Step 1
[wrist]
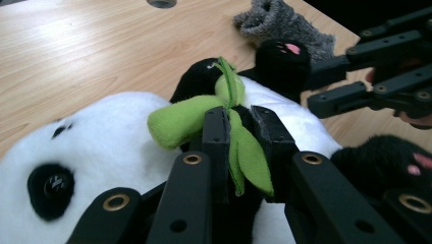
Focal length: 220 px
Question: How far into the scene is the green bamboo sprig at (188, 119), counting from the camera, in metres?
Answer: Its depth is about 0.101 m.

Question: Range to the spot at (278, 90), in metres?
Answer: Around 0.165 m.

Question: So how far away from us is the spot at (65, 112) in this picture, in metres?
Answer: Close to 0.227 m.

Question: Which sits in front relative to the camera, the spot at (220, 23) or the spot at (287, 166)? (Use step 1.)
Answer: Should be the spot at (287, 166).

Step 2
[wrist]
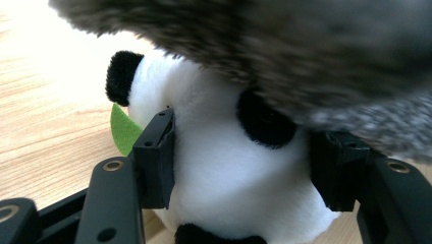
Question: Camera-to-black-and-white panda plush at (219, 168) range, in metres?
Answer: Depth: 0.084 m.

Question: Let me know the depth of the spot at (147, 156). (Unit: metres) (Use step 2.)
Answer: It's roughly 0.072 m from the lens.

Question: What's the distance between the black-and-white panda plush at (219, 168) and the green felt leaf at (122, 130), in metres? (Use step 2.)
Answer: roughly 0.064 m

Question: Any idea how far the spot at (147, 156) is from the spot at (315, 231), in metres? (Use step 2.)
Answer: Close to 0.075 m.

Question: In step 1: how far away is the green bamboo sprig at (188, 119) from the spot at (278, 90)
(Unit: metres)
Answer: roughly 0.090 m

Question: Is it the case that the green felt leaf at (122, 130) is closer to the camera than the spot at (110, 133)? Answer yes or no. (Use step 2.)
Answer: yes

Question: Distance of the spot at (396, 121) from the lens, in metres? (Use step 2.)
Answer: Roughly 0.095 m.

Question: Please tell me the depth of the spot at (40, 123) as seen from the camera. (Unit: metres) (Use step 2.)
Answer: Looks like 0.155 m.

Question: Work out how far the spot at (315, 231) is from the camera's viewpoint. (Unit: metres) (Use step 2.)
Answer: Depth: 0.092 m.

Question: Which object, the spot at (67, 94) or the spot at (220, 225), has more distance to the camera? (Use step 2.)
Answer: The spot at (67, 94), it's more distant.

